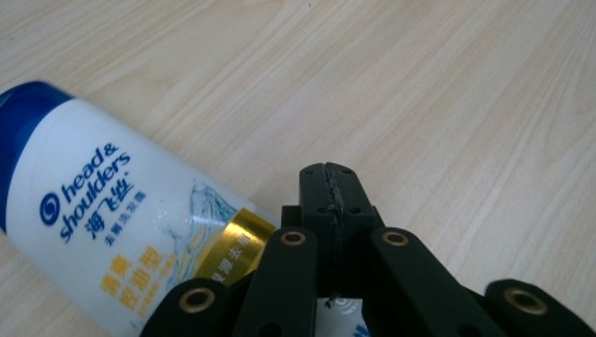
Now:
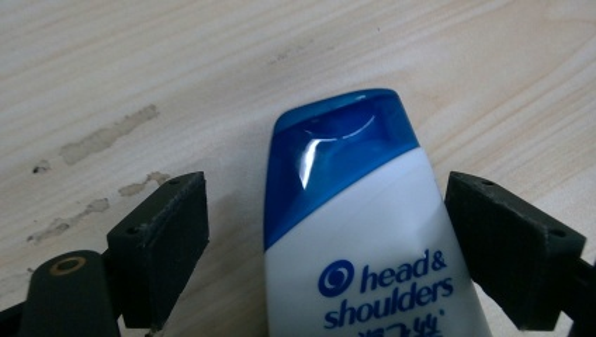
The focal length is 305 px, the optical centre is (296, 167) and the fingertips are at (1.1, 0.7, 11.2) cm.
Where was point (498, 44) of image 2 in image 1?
[210, 31]
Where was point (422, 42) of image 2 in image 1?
[153, 44]
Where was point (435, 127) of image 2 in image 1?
[169, 101]
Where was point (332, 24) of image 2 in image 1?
[74, 51]
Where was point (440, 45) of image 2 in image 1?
[167, 43]
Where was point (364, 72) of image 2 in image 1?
[107, 78]
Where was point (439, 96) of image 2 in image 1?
[169, 79]
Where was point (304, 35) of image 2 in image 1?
[52, 65]
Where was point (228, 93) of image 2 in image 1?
out of view
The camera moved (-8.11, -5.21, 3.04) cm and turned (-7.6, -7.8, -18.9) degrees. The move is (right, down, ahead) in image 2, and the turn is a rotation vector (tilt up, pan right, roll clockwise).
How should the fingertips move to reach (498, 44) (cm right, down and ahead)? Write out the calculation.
In image 1: (210, 31)
Lens distortion: small
Corrected for the turn = (210, 31) rotated by (7.6, 7.8, 18.9) degrees = (306, -32)
Disparity in x = 306 − 498 = -192 px
Pixels from centre = 306 − 296 = 10 px
Depth = (focal length × move right − pixels from centre × move ahead) ÷ disparity = (305 × (-8.11) − 10 × 3.04) ÷ (-192) = (-2473.55 − 30.4) ÷ (-192) = -2503.95 ÷ (-192) = 13.0 cm
Right of the camera = (x − centre x) × depth ÷ focal length = (498 − 296) × 13.0 ÷ 305 = 8.6 cm
Down from the camera = (y − centre y) × depth ÷ focal length = (44 − 167) × 13.0 ÷ 305 = -5.2 cm
From the fingertips = (right, down, depth) − fingertips = (8.6, -5.2, 13.0) − (1.1, 0.7, 11.2) = (7.5, -5.9, 1.8) cm
Is that point where the fingertips would close? no
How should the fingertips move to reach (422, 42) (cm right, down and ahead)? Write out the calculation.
In image 1: (153, 44)
Lens distortion: small
Corrected for the turn = (153, 44) rotated by (7.6, 7.8, 18.9) degrees = (246, -34)
Disparity in x = 246 − 422 = -176 px
Pixels from centre = 246 − 296 = -50 px
Depth = (focal length × move right − pixels from centre × move ahead) ÷ disparity = (305 × (-8.11) − (-50) × 3.04) ÷ (-176) = (-2473.55 − (-152)) ÷ (-176) = -2321.55 ÷ (-176) = 13.2 cm
Right of the camera = (x − centre x) × depth ÷ focal length = (422 − 296) × 13.2 ÷ 305 = 5.5 cm
Down from the camera = (y − centre y) × depth ÷ focal length = (42 − 167) × 13.2 ÷ 305 = -5.4 cm
From the fingertips = (right, down, depth) − fingertips = (5.5, -5.4, 13.2) − (1.1, 0.7, 11.2) = (4.4, -6.1, 2.0) cm
Is that point where the fingertips would close? no
